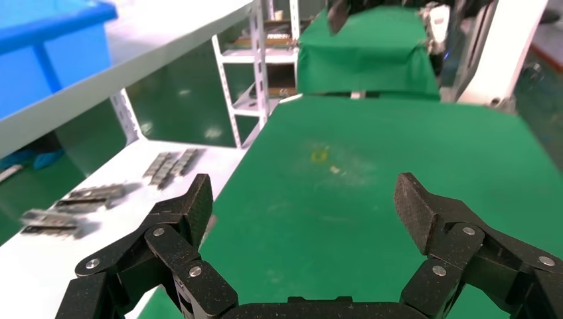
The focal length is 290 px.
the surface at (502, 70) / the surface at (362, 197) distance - 1.603 metres.
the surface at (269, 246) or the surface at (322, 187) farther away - The surface at (322, 187).
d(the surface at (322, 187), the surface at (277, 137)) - 0.193 metres.
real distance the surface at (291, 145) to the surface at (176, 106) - 2.444 metres.
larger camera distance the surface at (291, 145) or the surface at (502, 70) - The surface at (502, 70).
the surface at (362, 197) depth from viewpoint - 0.512 metres.
